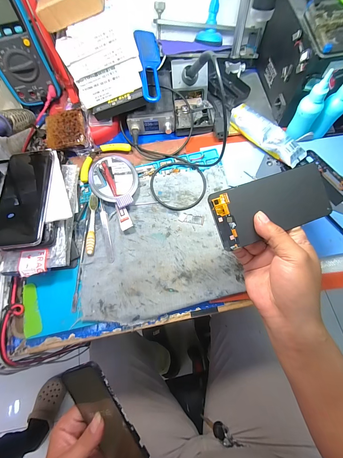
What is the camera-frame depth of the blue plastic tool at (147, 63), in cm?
39.5
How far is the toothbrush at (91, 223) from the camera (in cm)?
35.2
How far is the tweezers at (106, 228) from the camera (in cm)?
35.0
